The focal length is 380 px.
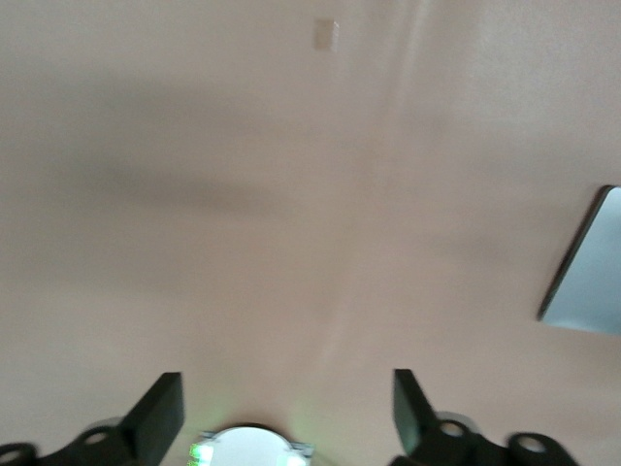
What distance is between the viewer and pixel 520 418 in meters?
0.636

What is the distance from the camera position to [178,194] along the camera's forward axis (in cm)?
46.6

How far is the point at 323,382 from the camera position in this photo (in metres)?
0.600

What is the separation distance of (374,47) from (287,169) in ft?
0.534

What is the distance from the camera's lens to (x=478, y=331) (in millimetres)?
557

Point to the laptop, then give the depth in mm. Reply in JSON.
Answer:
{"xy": [587, 277], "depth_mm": 510}

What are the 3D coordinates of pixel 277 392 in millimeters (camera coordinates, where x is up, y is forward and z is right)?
(-253, 610, -58)

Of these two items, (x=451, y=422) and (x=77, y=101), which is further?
(x=77, y=101)

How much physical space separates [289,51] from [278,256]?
0.811ft

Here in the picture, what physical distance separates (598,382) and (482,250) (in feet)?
1.091

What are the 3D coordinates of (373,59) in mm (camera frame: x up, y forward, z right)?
(190, 400, 64)

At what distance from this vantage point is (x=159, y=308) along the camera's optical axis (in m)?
0.539

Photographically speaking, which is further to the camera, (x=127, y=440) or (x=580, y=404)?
(x=580, y=404)

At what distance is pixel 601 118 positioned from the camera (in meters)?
0.427

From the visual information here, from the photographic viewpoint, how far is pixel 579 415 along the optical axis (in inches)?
24.87

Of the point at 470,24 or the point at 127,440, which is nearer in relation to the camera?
the point at 127,440

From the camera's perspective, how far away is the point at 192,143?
0.438 m

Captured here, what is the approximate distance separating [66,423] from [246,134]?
1.968 ft
